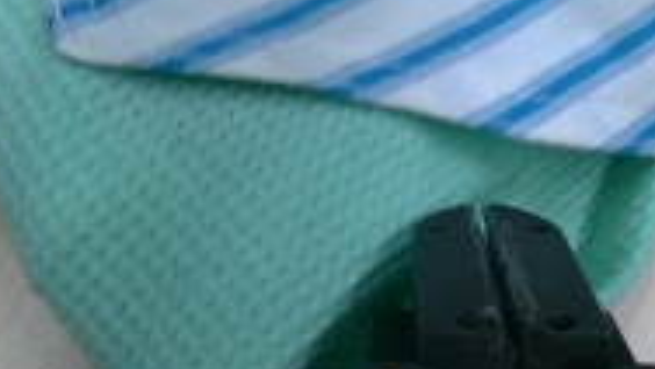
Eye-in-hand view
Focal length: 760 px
Question: What's the length of the vector from the green cloth @ (196, 238) to the surface at (437, 19) (millimetres)? No need to be exact. Reply in plain English.
Answer: About 57 mm apart.

Question: Next, the distance between the surface at (54, 255) and the surface at (381, 203). (Unit: millimetres) No need to be exact. Reply in plain English.
Answer: Roughly 39 mm.

Question: The surface at (203, 304): less than 200 mm from camera? Return a boolean.
Answer: true

Question: Which is more close to camera, the surface at (36, 228) or the surface at (437, 19)? Reply in plain English.
Answer: It looks like the surface at (36, 228) is nearer.

